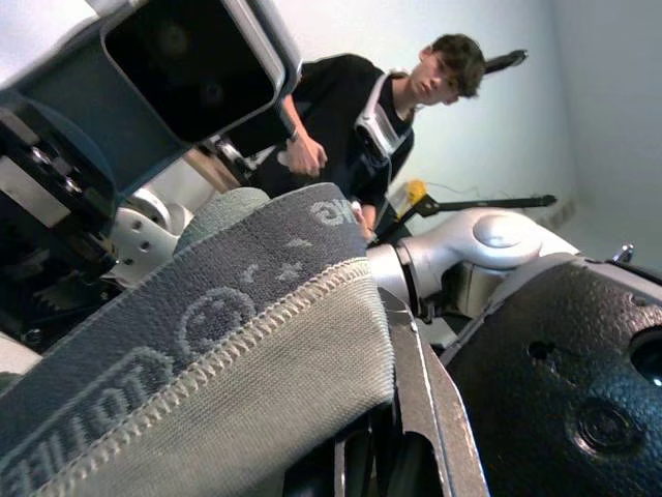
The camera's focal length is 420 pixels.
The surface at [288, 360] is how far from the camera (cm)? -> The surface at [288, 360] sits about 6.2cm away.
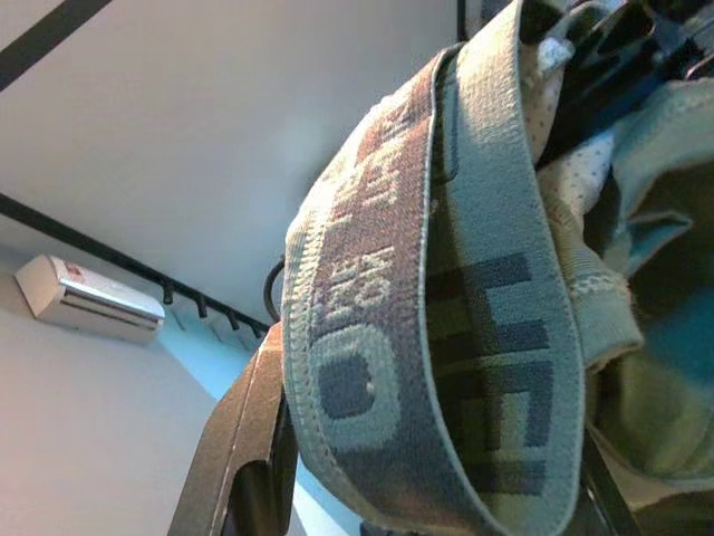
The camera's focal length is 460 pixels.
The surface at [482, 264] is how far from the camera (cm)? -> The surface at [482, 264] sits about 7.0cm away.
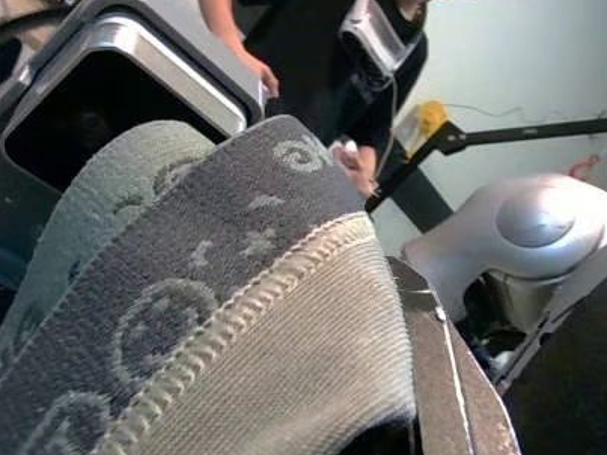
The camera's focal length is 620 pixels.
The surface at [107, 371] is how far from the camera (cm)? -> The surface at [107, 371] sits about 6.5cm away.
